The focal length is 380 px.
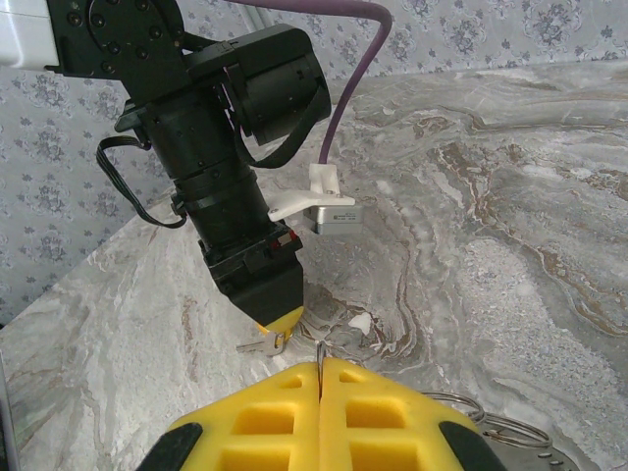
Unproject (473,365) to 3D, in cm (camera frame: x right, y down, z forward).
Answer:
(10.7, 8.8, 25.9)

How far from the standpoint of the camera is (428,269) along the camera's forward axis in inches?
13.05

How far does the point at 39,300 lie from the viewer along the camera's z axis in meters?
0.604

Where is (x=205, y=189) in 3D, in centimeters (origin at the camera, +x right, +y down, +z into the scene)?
(-7.4, -3.1, 25.8)

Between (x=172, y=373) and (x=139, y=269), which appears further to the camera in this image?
(x=139, y=269)

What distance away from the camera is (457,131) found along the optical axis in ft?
1.494

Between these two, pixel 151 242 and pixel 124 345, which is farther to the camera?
pixel 151 242

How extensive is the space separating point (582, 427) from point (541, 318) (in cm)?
7.1

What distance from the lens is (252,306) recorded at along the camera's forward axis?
0.287m

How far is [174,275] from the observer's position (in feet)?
1.619

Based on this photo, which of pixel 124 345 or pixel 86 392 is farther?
pixel 124 345

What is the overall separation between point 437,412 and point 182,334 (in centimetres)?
38.4

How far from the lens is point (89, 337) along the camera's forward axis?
1.557ft

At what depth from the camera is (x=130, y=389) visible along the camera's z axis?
380 millimetres

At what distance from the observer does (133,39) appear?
0.205 meters

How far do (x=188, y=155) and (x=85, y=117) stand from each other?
52.5 cm

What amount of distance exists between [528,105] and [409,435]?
0.474m
